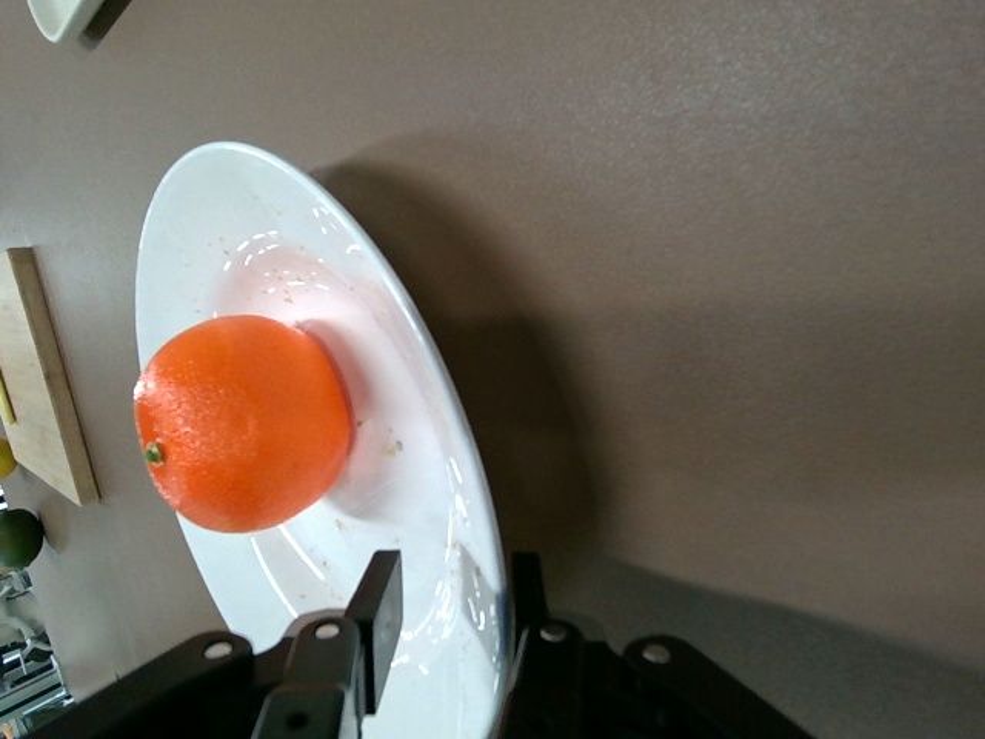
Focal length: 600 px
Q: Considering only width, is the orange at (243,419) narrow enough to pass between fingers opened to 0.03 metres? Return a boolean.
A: false
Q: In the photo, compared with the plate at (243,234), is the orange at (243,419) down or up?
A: down
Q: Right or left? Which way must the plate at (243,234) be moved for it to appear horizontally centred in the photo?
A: right
